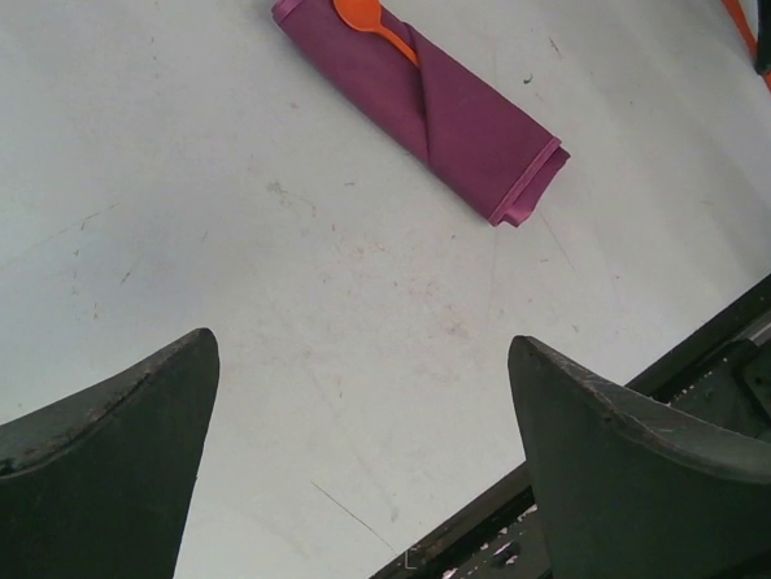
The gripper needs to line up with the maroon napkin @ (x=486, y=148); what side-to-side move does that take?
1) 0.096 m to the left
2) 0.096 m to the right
2)
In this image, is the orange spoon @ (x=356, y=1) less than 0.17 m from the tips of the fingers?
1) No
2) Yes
1)
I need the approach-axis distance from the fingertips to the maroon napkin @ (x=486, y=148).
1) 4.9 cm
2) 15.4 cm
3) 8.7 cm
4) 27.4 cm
4)
